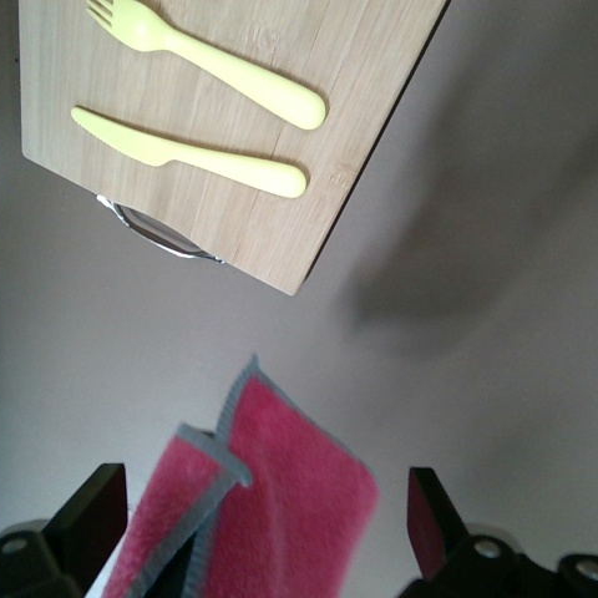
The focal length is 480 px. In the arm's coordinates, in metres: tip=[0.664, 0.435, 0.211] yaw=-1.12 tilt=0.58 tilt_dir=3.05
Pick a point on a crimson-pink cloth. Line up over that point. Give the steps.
Crimson-pink cloth: pixel (282, 538)
Spot straight below the gripper: (381, 220)
Offset right in the picture ~ 0.004 m
Offset up in the picture ~ -0.028 m
Picture right, in the arm's axes = (cos(yaw), sin(yaw)) = (cos(-1.12), sin(-1.12)) = (0.436, -0.900)
Picture up, in the arm's axes = (-sin(yaw), cos(yaw)) = (0.900, 0.436)
Move = offset right * picture right + offset up * picture up = 0.004 * (0.436, -0.900) + (-0.028) * (0.900, 0.436) = (-0.023, -0.016) m
New position = tip + move = (0.664, 0.435) + (-0.023, -0.016) = (0.641, 0.419) m
Length of the move = sqrt((-0.023)**2 + (-0.016)**2) = 0.028 m
Lined up before the move (within 0.02 m)? 0.028 >= 0.02, so no
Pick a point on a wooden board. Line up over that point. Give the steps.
Wooden board: pixel (354, 50)
Spot straight below the gripper: (381, 220)
Offset right in the picture ~ -0.021 m
Offset up in the picture ~ 0.104 m
Picture right, in the arm's axes = (cos(yaw), sin(yaw)) = (cos(-1.12), sin(-1.12)) = (0.436, -0.900)
Picture up, in the arm's axes = (-sin(yaw), cos(yaw)) = (0.900, 0.436)
Move = offset right * picture right + offset up * picture up = -0.021 * (0.436, -0.900) + 0.104 * (0.900, 0.436) = (0.084, 0.064) m
New position = tip + move = (0.664, 0.435) + (0.084, 0.064) = (0.748, 0.499) m
Length of the move = sqrt(0.084**2 + 0.064**2) = 0.106 m
Lined up before the move (within 0.02 m)? 0.106 >= 0.02, so no
